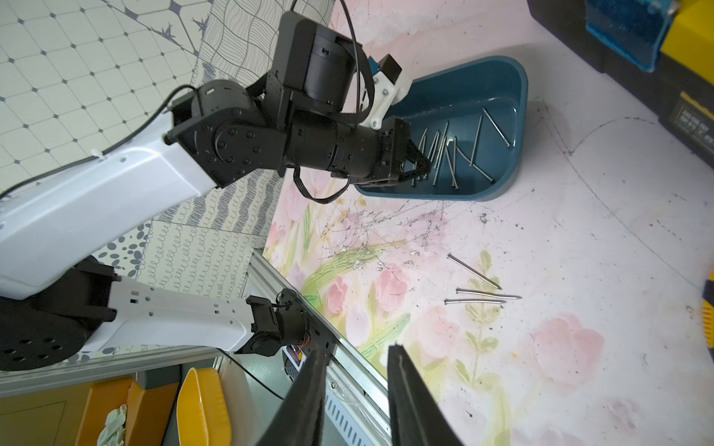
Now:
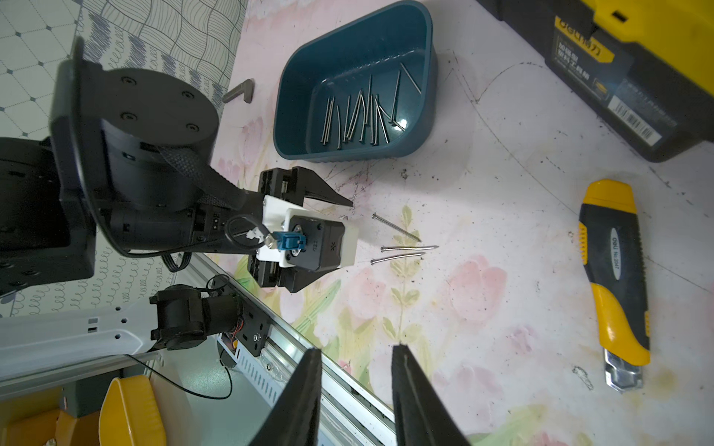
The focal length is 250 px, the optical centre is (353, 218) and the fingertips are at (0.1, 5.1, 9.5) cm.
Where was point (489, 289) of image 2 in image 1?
[582, 352]
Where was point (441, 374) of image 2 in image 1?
[522, 431]
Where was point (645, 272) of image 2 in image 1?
out of view
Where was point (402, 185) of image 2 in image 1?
[481, 229]
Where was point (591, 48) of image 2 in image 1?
out of view
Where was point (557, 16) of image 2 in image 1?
[684, 91]
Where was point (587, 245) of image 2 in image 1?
[712, 328]
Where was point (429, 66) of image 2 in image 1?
[523, 120]
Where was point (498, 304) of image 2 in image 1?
[593, 370]
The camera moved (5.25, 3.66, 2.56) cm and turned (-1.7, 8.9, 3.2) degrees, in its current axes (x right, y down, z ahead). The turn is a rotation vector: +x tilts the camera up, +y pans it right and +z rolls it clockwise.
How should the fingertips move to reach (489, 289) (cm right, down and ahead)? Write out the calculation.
Same point in image 1: (582, 352)
Lens distortion: small
With the camera's turn undone = (582, 352) rotated by (1.7, -8.9, -3.2) degrees = (522, 318)
Disparity in x = 522 - 489 = 33 px
Pixels from centre = 522 - 353 = 169 px
Depth = (focal length · move right - pixels from centre · move ahead) / disparity = (250 · 5.25 - 169 · 2.56) / 33 = (1312.5 - 432.64) / 33 = 879.86 / 33 = 26.7 cm
Right of the camera ≈ 14.6 cm
Down from the camera ≈ 7.1 cm
Offset = (right, down, depth) - fingertips = (14.6, 7.1, 26.7) - (0.1, 5.1, 9.5) = (14.5, 2.0, 17.2) cm
Between the fingers? no
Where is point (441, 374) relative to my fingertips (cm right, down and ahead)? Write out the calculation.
Same point in image 1: (522, 431)
Lens distortion: small
With the camera's turn undone = (522, 431) rotated by (1.7, -8.9, -3.2) degrees = (477, 393)
Disparity in x = 477 - 441 = 36 px
Pixels from centre = 477 - 353 = 124 px
Depth = (focal length · move right - pixels from centre · move ahead) / disparity = (250 · 5.25 - 124 · 2.56) / 36 = (1312.5 - 317.44) / 36 = 995.06 / 36 = 27.6 cm
Right of the camera ≈ 9.8 cm
Down from the camera ≈ 16.2 cm
Offset = (right, down, depth) - fingertips = (9.8, 16.2, 27.6) - (0.1, 5.1, 9.5) = (9.7, 11.1, 18.1) cm
Between the fingers? no
